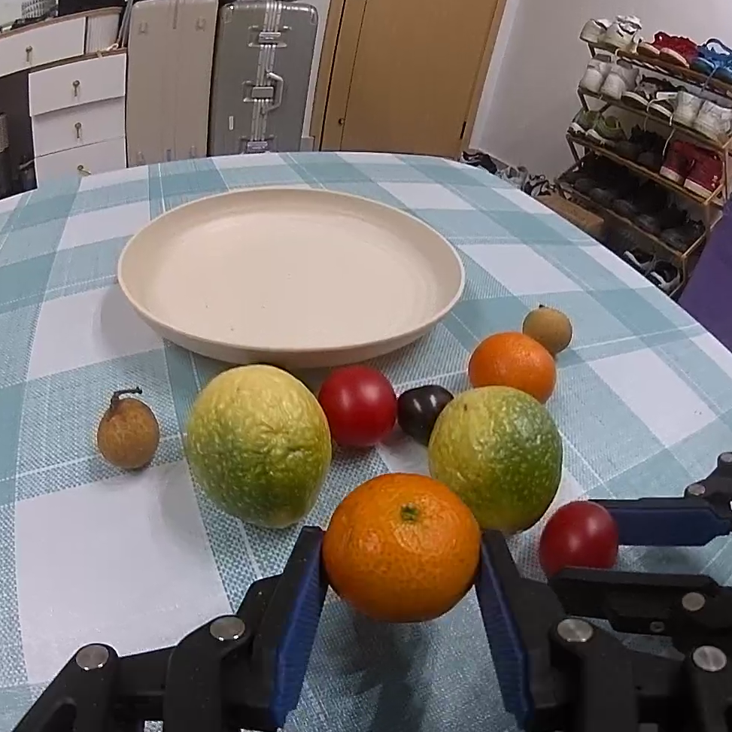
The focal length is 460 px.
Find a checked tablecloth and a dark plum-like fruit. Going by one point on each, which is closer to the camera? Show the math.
Checked tablecloth: at (37, 552), depth ≈ 15.3 cm
Dark plum-like fruit: at (419, 414), depth ≈ 22.9 cm
Comparison: 15.3 < 22.9
Answer: checked tablecloth
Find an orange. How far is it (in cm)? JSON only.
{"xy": [402, 546], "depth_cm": 10.5}
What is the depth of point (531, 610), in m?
0.085
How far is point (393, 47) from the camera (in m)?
1.932
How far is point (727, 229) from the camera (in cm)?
137.6
